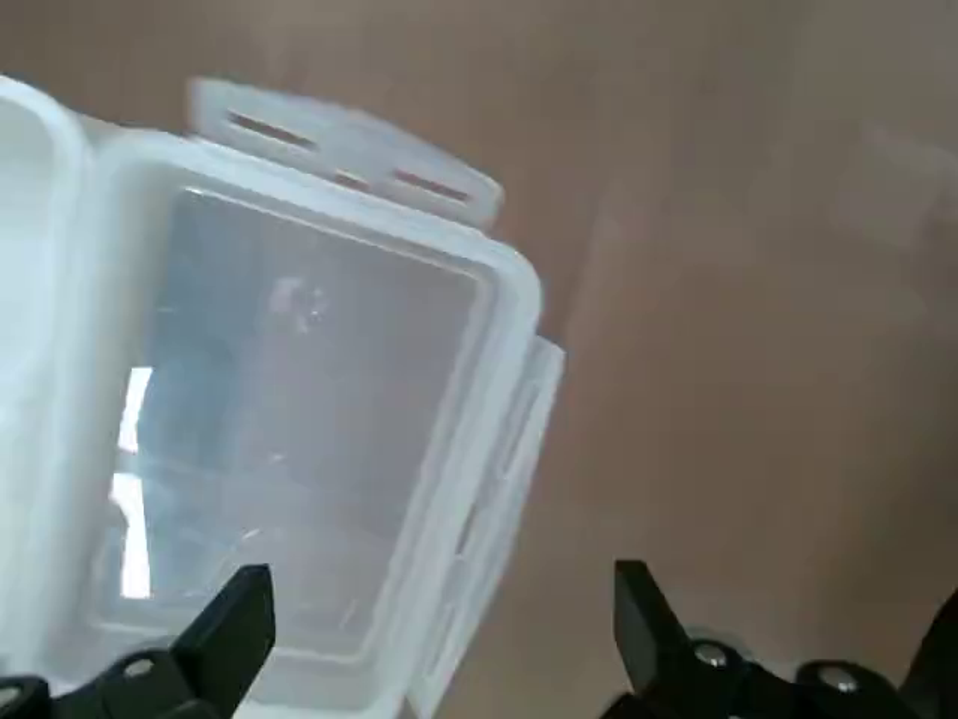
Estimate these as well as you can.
| the lid at (286,435) lateral displacement | Left by 9.7 centimeters. |
| the lid at (286,435) distance along gripper axis | 15.7 centimeters. |
